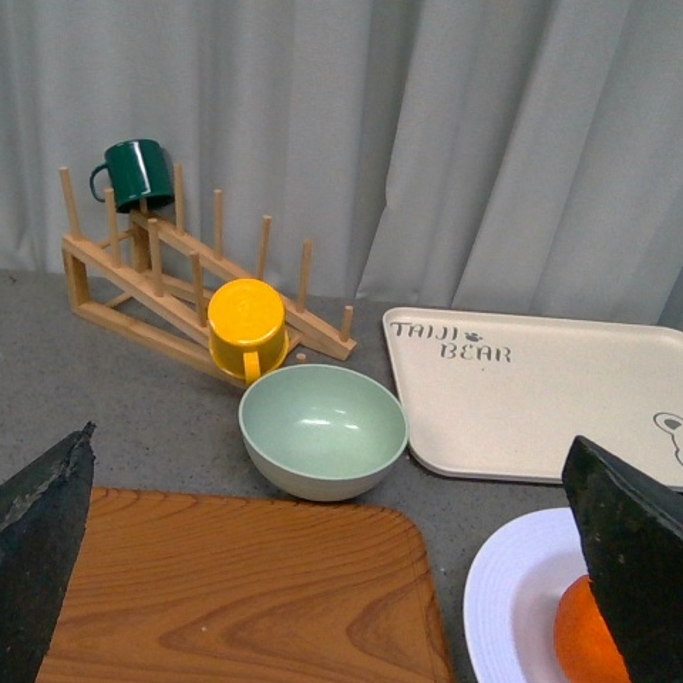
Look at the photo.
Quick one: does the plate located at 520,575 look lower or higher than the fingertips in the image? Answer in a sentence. In the image, the plate located at 520,575 appears lower than the fingertips.
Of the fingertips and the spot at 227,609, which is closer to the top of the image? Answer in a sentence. The fingertips are nearer the top of the image than the spot at 227,609.
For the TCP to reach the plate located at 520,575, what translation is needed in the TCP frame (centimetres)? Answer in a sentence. I'd say 16.0cm right, 25.9cm down and 17.8cm forward.
